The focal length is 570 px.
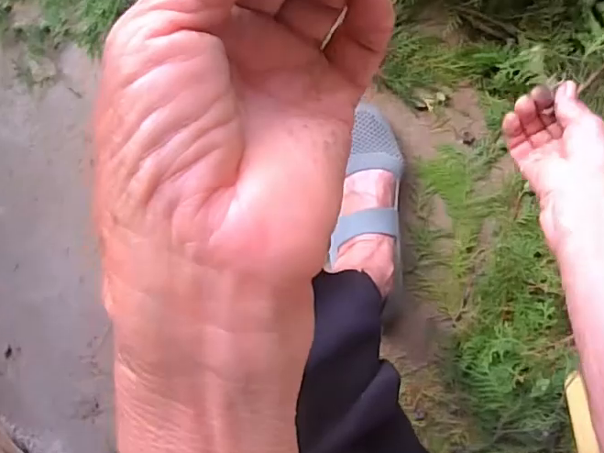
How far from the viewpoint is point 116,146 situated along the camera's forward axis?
0.130 m

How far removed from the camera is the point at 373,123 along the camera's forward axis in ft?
1.952

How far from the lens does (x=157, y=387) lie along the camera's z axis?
0.141 m

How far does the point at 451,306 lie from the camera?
2.037 feet

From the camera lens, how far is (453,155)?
0.598 m

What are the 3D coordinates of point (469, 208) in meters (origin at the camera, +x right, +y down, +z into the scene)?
(0.183, -0.020, 0.600)

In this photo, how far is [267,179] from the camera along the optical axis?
138 mm

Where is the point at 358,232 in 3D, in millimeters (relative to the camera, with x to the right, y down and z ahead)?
(58, 6, 570)

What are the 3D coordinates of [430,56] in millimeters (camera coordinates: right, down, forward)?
(134, -186, 584)

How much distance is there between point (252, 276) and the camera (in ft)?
0.449

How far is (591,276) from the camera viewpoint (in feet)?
1.000

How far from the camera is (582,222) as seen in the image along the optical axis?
1.056 ft
